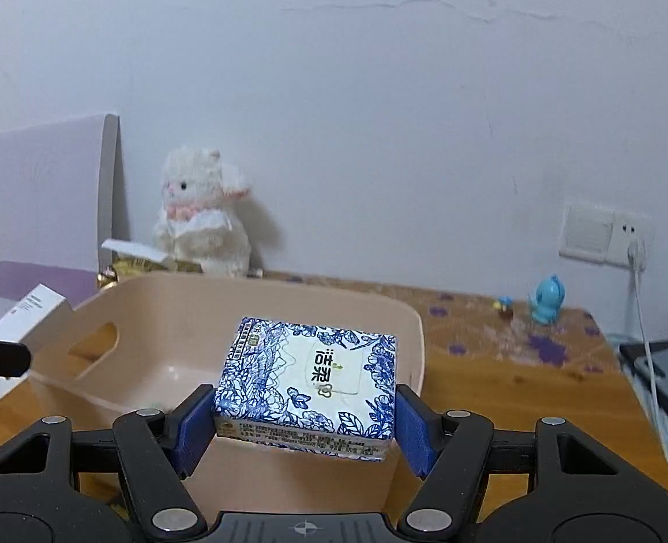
### closer one? the spot at (x=274, y=356) / the spot at (x=182, y=47)
Format: JSON
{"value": "spot at (x=274, y=356)"}

### Checking: how far is the spot at (x=495, y=391) from my camera right now? Report lengths in metres. No need to be exact. Format: JSON
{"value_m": 0.44}

### What depth does the camera see the spot at (x=404, y=493) at? Report lengths in metres. No need to be exact. Format: JSON
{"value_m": 0.31}

### camera to the spot at (x=533, y=294) distance pls
Report lengths in metres. No need to be exact. Format: JSON
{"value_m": 0.66}

